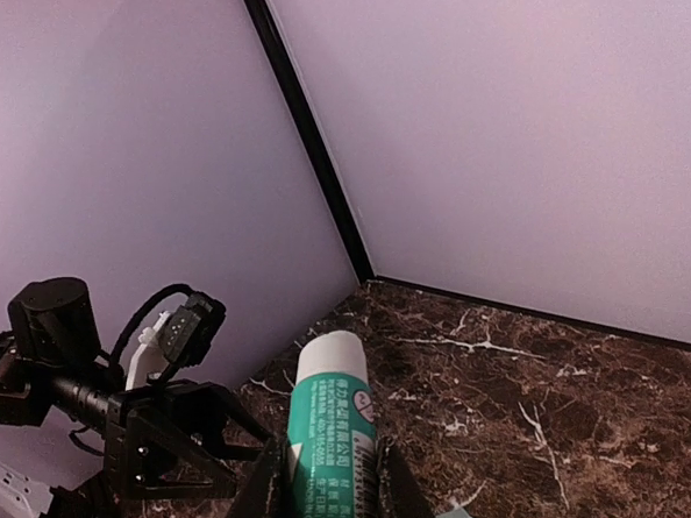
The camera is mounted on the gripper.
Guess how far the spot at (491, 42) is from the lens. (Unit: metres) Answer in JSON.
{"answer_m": 0.451}
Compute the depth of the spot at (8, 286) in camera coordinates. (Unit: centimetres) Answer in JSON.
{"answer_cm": 47.2}
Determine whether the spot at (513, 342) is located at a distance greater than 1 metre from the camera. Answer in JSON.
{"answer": false}
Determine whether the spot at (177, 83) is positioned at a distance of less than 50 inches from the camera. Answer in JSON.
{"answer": true}
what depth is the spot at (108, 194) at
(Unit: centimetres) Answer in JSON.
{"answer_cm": 57.0}
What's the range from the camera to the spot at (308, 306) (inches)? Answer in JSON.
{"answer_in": 34.1}
